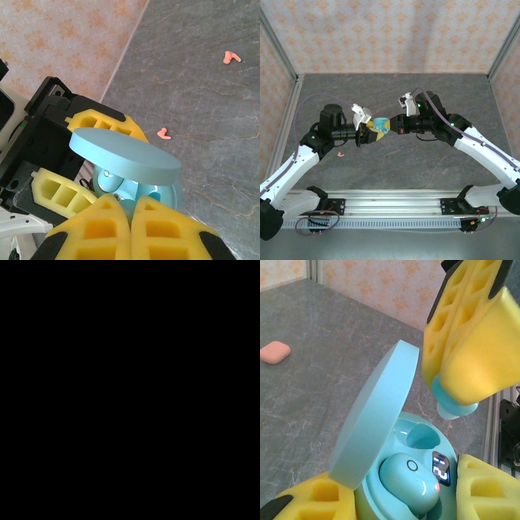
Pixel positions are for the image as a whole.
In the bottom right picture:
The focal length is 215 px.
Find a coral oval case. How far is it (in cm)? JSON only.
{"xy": [274, 352], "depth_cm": 43.9}
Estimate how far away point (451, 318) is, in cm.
9.1
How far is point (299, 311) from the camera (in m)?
0.59
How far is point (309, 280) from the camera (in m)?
0.74
